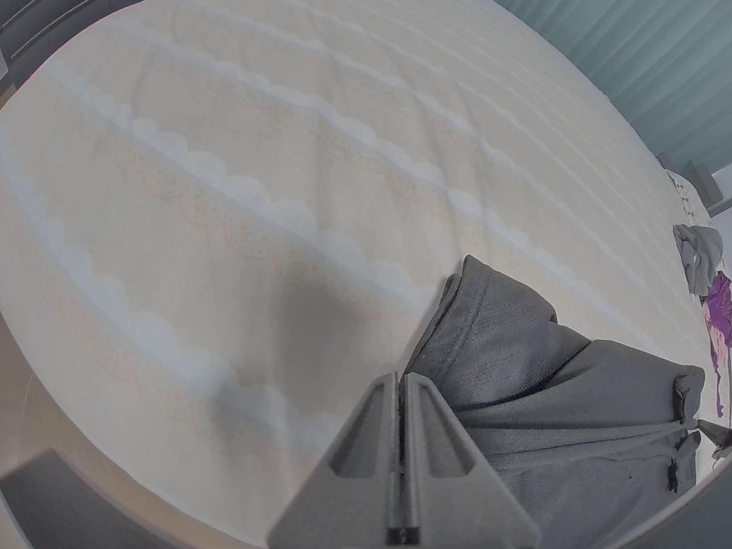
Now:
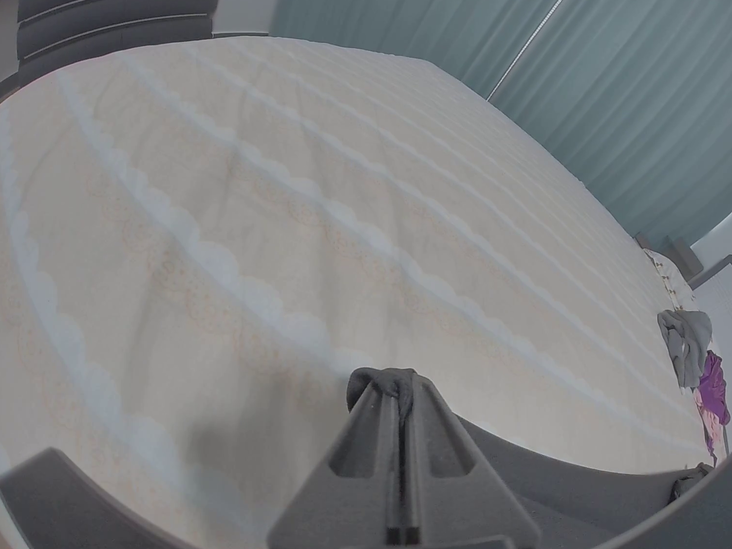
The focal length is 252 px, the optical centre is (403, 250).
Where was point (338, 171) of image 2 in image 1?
[414, 73]
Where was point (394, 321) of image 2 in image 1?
[481, 174]
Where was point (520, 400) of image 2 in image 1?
[566, 242]
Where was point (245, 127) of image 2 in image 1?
[329, 41]
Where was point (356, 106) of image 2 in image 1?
[404, 21]
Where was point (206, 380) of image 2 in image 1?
[377, 202]
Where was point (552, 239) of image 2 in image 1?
[579, 140]
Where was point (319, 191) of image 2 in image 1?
[408, 86]
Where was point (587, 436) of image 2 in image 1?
[614, 286]
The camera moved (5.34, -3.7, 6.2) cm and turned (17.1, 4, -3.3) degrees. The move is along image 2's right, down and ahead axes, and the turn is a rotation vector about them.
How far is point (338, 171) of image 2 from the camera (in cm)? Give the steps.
In image 1: (414, 73)
Lens distortion: too large to triangulate
Depth by eye ≈ 19.0 cm
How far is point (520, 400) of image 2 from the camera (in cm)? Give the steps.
In image 1: (566, 242)
Lens distortion: too large to triangulate
Depth by eye ≈ 14.3 cm
